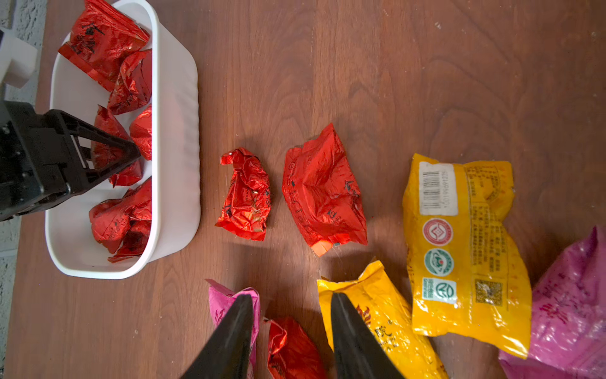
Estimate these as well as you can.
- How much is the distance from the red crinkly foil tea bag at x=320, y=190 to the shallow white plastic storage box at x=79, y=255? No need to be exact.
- About 0.26m.
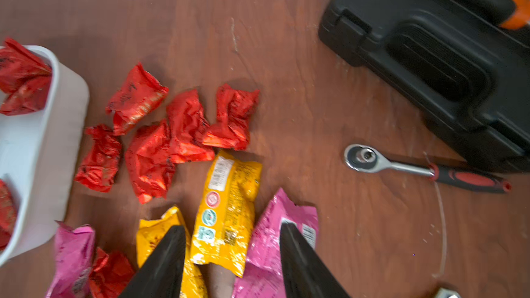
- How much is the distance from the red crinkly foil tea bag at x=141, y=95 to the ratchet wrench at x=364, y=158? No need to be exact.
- About 0.27m.
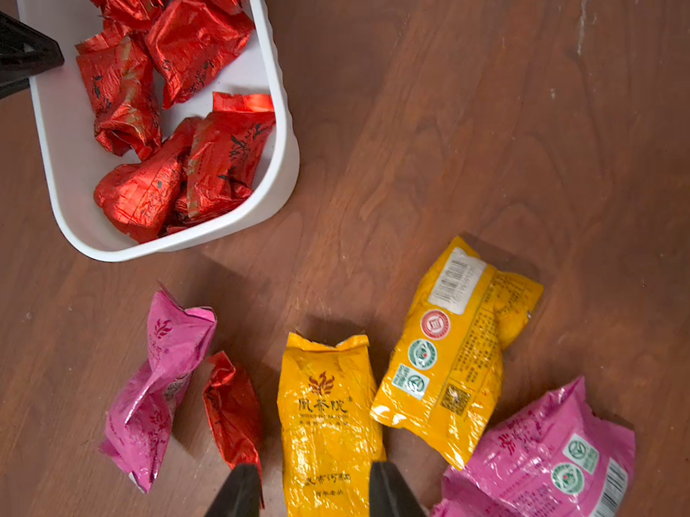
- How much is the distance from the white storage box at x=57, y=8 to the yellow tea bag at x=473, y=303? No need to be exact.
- About 0.36m.
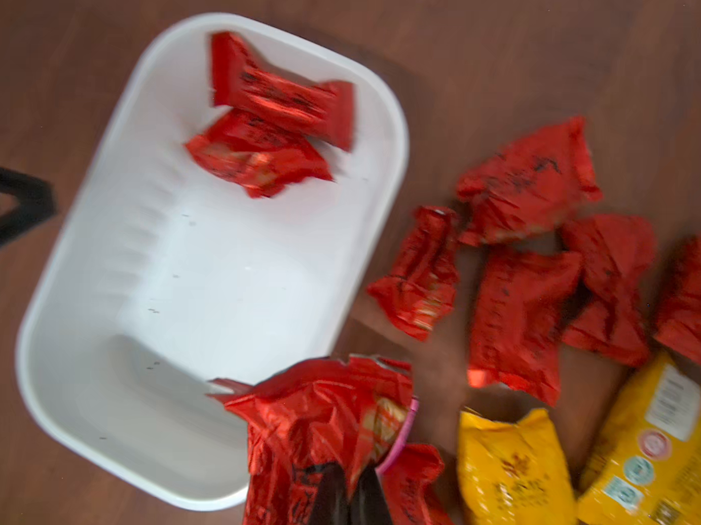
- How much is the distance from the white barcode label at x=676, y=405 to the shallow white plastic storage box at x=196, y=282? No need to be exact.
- About 0.32m.
